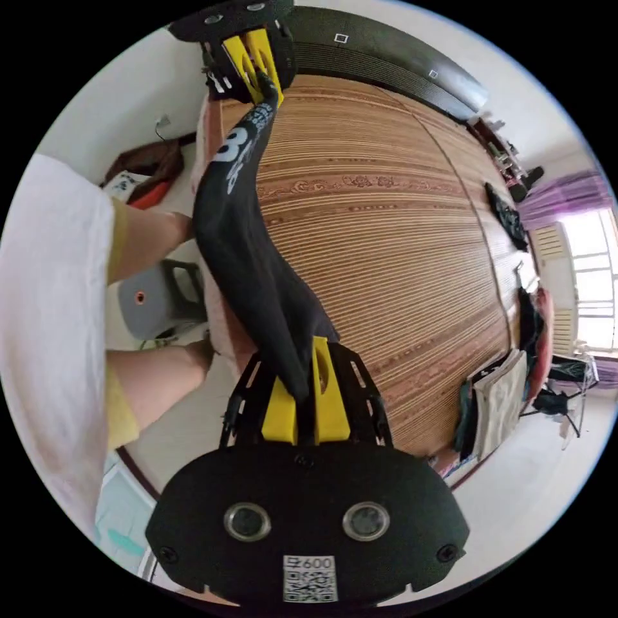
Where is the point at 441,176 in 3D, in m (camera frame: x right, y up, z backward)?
(0.620, 0.633, -0.545)

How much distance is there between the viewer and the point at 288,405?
2.77 inches

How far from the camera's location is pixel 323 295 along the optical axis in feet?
1.510

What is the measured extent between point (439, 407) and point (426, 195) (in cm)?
80.9

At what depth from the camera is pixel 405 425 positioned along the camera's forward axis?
492 mm

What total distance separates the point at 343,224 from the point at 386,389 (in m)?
0.492

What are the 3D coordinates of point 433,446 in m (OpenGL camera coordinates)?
(0.528, -0.541, -0.523)

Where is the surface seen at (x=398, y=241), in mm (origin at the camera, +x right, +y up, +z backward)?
(290, 229, -499)

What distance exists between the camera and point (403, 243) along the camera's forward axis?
502 millimetres

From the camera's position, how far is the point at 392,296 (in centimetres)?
49.5

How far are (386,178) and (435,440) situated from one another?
1.021 m

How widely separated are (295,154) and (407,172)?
17.23 inches

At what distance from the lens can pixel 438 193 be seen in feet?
1.757

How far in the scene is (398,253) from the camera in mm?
498

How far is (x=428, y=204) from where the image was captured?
524 mm

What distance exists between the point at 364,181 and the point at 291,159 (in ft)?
0.796

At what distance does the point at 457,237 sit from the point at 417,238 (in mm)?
254

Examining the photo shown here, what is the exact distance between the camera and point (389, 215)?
49.4 centimetres
